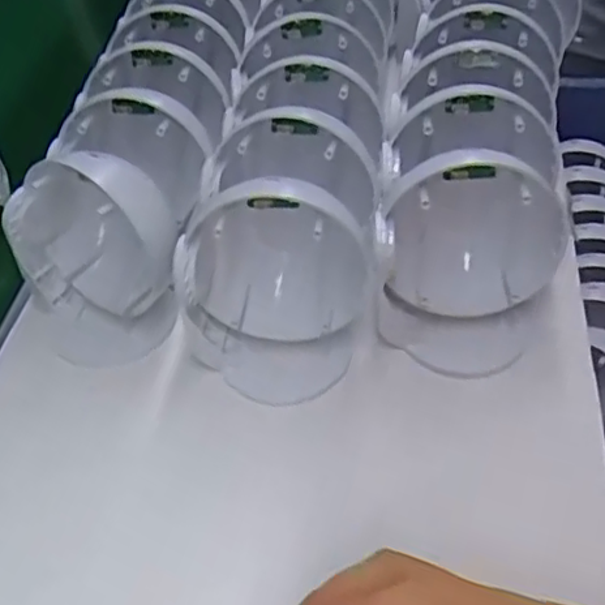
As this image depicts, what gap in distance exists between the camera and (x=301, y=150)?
0.480 metres

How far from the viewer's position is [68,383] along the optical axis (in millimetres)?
478

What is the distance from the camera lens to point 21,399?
1.537 ft

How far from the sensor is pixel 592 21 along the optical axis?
103.4 cm

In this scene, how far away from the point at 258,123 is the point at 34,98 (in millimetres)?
1134

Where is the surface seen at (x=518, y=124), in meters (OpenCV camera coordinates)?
(0.132, -0.109, 0.464)

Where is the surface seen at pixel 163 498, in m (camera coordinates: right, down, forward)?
(-0.083, 0.117, 0.464)

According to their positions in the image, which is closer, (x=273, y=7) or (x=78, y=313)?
(x=78, y=313)

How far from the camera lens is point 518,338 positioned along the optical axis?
48.1 cm

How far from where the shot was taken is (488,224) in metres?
0.467

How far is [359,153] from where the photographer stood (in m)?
0.474

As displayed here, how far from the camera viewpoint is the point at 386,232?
1.435 feet

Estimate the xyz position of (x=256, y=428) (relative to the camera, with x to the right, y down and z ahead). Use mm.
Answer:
(-28, 75, 463)

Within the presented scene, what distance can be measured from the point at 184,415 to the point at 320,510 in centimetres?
9.8

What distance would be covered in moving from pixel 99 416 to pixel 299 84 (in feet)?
0.836

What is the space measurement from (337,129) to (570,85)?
601 mm

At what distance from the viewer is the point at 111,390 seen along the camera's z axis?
0.478 meters

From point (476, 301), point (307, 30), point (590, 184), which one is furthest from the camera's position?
point (590, 184)

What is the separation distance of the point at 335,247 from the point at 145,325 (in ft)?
0.438

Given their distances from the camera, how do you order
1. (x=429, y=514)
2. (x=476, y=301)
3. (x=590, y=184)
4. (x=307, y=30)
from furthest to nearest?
1. (x=590, y=184)
2. (x=307, y=30)
3. (x=476, y=301)
4. (x=429, y=514)

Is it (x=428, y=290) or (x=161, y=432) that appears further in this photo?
(x=428, y=290)

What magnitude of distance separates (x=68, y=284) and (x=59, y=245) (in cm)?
2.7

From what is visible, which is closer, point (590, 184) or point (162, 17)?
point (162, 17)
